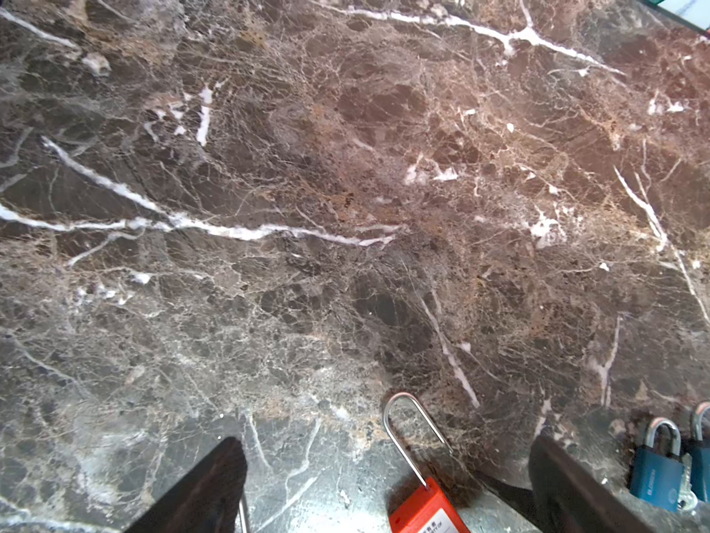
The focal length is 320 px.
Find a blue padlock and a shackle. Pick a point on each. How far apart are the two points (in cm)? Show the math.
Blue padlock: at (657, 473), depth ≈ 24.2 cm
Shackle: at (400, 394), depth ≈ 21.8 cm
Offset in the image plane ≈ 20.9 cm
Depth offset = 24.2 − 21.8 = 2.4 cm
Distance = √(offset in the image plane² + depth offset²) = √(20.9² + 2.4²) = 21.0 cm
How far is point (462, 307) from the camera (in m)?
0.24
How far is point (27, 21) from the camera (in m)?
0.20
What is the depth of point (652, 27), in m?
0.31
